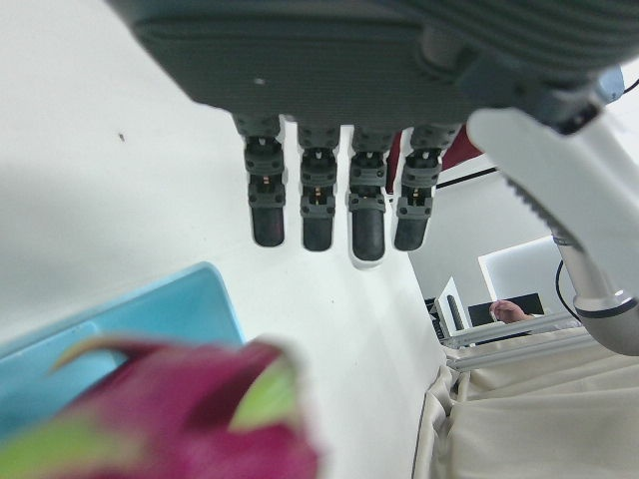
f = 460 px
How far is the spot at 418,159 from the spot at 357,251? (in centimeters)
Around 5.3 centimeters.
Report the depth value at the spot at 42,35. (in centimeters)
Around 35.9 centimeters.
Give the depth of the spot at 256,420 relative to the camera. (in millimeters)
Around 168 millimeters.
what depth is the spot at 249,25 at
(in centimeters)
Around 8.2 centimeters.
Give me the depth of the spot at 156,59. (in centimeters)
Around 9.1 centimeters.
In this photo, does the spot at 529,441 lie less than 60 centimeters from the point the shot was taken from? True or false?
False.
